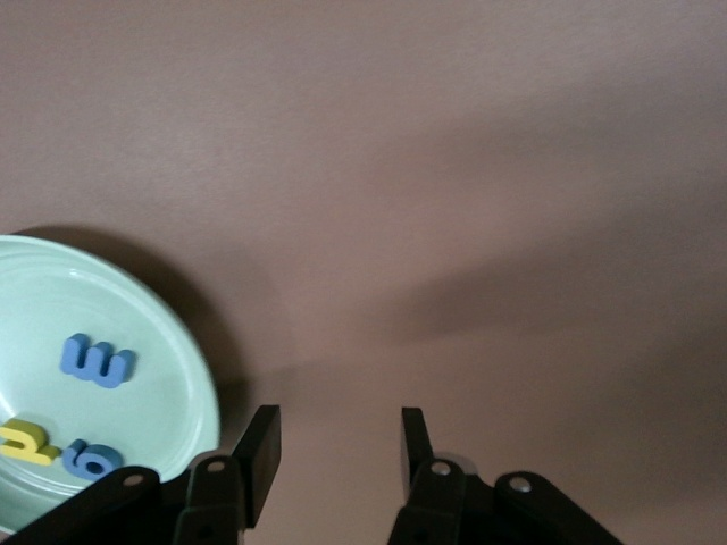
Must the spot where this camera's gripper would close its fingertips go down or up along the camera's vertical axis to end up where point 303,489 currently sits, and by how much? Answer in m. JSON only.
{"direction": "down", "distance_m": 0.078}

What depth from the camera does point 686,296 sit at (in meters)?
0.24

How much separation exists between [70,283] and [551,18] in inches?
11.26

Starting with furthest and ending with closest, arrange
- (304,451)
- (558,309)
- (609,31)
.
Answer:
1. (304,451)
2. (558,309)
3. (609,31)

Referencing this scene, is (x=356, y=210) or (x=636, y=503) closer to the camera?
(x=356, y=210)

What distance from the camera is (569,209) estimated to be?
23.2 cm

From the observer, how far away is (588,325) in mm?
250

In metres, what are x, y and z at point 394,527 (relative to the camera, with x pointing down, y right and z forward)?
(0.049, 0.005, 0.086)

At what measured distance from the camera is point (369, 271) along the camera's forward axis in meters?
0.24

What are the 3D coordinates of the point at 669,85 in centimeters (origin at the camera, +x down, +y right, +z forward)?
(-9.4, 14.8, 21.4)

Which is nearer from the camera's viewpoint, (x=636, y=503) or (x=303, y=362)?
(x=303, y=362)

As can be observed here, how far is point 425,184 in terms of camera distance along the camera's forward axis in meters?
0.23

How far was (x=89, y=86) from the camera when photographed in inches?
8.69

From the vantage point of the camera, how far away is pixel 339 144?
0.739 feet

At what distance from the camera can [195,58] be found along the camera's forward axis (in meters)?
0.21

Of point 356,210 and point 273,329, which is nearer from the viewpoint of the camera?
point 356,210

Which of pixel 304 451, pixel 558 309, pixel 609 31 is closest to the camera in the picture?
pixel 609 31

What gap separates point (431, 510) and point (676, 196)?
22.1 cm

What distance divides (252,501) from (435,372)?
154 mm

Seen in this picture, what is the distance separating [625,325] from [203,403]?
9.65 inches

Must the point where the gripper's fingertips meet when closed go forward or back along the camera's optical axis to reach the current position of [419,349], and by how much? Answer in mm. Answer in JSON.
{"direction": "forward", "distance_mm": 92}

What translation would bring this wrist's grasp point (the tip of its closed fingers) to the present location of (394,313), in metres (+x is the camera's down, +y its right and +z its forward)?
(-0.041, 0.026, 0.087)

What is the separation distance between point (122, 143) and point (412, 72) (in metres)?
0.15

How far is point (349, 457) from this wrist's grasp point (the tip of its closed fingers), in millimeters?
127

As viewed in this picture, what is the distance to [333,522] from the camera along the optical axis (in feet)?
0.97

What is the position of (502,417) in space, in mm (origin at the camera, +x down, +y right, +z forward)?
(86, 83, 268)

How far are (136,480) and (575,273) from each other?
0.735 ft
